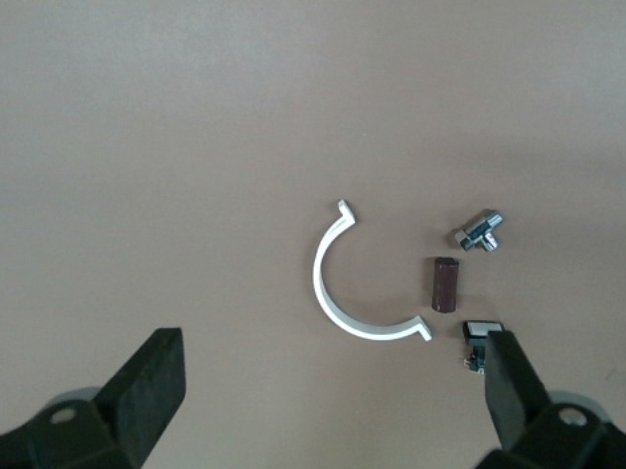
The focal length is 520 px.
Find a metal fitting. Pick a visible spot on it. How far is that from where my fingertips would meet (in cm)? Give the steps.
Where the fingertips would meet: at (334, 359), depth ~ 16.4 cm
Metal fitting: at (476, 233), depth ~ 60.9 cm
Ahead = object depth - fingertip depth = 60.9 - 16.4 = 44.5 cm
Right of the fingertips ~ 13.9 cm
Down from the fingertips ~ 1.8 cm
Distance = sqrt(ahead**2 + right**2 + down**2) = sqrt(44.5**2 + 13.9**2 + 1.8**2) = 46.7 cm
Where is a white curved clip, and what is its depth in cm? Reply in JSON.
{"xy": [379, 332], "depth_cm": 63.3}
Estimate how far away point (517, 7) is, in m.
0.587
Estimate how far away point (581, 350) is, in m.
0.651
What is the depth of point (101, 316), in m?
0.639
